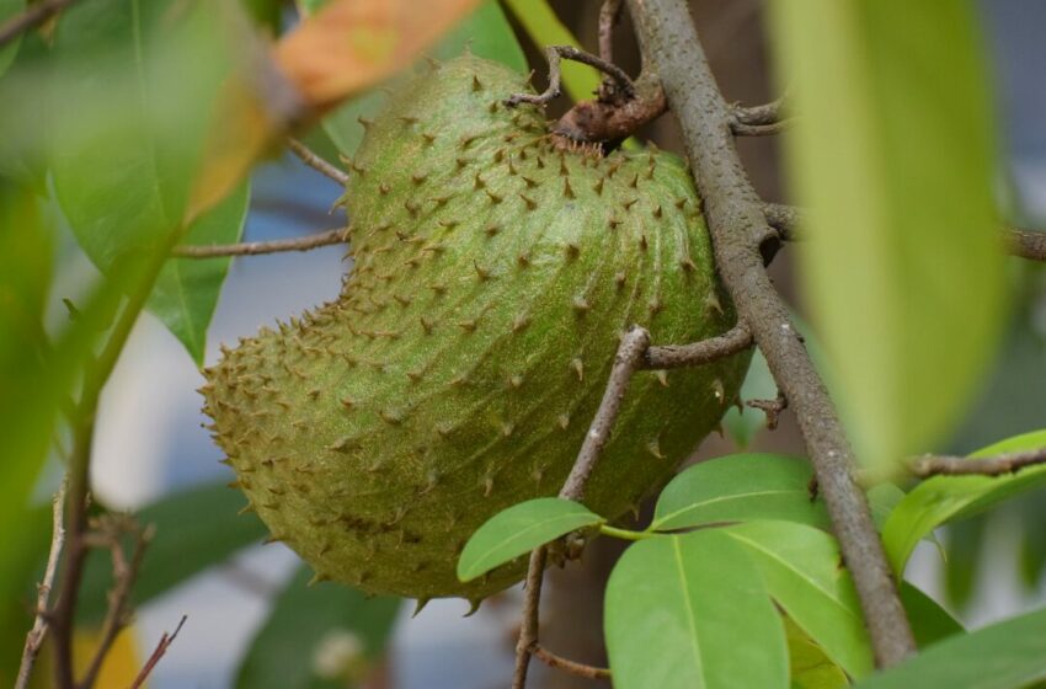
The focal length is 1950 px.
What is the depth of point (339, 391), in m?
0.627
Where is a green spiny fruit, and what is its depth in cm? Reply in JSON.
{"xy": [474, 341], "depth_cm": 60.9}
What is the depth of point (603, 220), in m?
0.621
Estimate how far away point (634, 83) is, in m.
0.668
